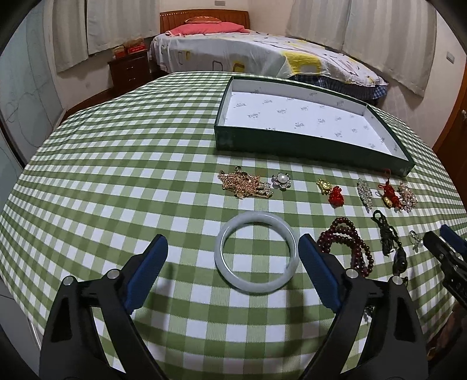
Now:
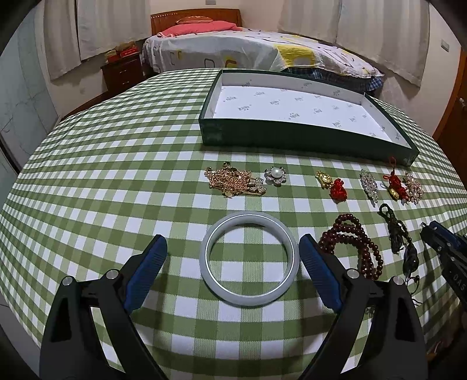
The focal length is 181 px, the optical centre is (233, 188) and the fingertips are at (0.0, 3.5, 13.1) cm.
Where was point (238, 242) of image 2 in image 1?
[248, 238]
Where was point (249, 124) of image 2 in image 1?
[259, 133]
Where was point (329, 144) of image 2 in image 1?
[331, 154]
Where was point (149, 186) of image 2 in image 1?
[165, 185]
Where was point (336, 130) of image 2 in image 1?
[337, 142]
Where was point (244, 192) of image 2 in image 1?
[253, 195]
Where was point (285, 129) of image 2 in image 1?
[291, 139]
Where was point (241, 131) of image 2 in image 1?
[251, 139]
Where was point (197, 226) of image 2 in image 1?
[212, 222]
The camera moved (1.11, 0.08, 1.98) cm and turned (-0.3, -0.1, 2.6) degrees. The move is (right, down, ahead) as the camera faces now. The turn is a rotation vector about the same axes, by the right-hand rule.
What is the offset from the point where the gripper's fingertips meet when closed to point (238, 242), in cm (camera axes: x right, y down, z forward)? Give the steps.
In image 1: (248, 238)
Lens distortion: small
Without the rotation = (248, 238) rotated by (0.3, 0.1, -2.6) degrees = (251, 236)
Parallax in x = 251 - 238 = 13 px
Pixels from centre = 251 - 233 = 18 px
Depth = (focal length · move right - pixels from centre · move ahead) / parallax = (181 · 1.11 - 18 · 1.98) / 13 = (200.91 - 35.64) / 13 = 165.27 / 13 = 12.7 cm
Right of the camera = (x - centre x) · depth / focal length = (238 - 233) · 12.7 / 181 = 0.4 cm
Down from the camera = (y - centre y) · depth / focal length = (242 - 188) · 12.7 / 181 = 3.8 cm
From the fingertips = (right, down, depth) - fingertips = (0.4, 3.8, 12.7) - (0.0, 3.5, 13.1) = (0.4, 0.3, -0.4) cm
Between the fingers? yes
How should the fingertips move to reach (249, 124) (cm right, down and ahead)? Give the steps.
In image 1: (259, 133)
Lens distortion: small
Without the rotation = (259, 133) rotated by (0.3, 0.1, -2.6) degrees = (257, 131)
Parallax in x = 257 - 249 = 8 px, too small to triangulate
Depth by eye ≈ 17.2 cm
Right of the camera ≈ 1.6 cm
Down from the camera ≈ -6.4 cm
From the fingertips = (right, down, depth) - fingertips = (1.6, -6.4, 17.2) - (0.0, 3.5, 13.1) = (1.6, -9.9, 4.1) cm
Between the fingers? no
